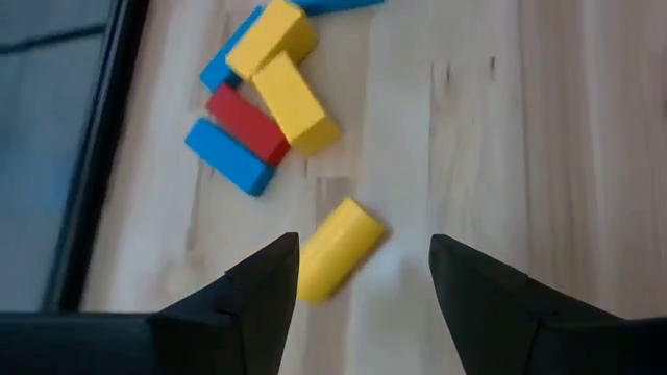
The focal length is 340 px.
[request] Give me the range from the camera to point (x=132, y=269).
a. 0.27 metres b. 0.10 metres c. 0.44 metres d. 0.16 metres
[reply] a
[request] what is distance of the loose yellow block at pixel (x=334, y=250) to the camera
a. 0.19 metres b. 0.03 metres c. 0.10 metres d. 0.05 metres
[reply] a
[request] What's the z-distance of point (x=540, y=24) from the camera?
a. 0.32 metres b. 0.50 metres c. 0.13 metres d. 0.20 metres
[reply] d
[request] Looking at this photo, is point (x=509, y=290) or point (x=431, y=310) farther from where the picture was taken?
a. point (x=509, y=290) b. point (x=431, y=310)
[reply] b
